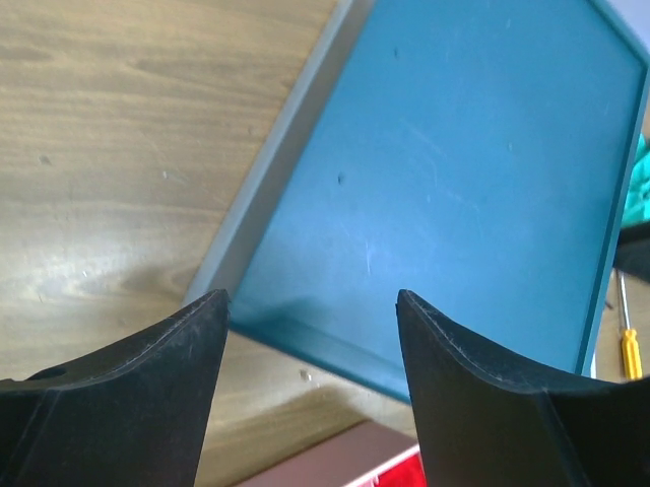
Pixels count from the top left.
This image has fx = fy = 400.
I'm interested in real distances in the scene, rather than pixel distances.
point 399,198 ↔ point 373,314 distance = 6 cm
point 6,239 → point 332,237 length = 23 cm
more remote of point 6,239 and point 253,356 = point 253,356
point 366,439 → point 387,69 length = 27 cm
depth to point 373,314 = 19 cm
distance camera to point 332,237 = 19 cm
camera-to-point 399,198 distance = 21 cm
